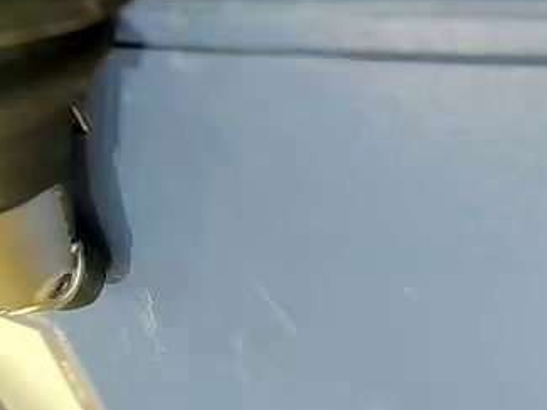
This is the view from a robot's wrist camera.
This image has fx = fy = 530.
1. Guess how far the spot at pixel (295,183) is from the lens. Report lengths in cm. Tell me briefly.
Depth: 7.1 cm.
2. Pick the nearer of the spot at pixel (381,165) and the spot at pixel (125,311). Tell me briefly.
The nearer one is the spot at pixel (381,165).
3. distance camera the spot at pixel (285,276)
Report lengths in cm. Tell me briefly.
8.1 cm or so.
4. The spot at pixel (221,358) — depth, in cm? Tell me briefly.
It's roughly 9.8 cm from the lens.
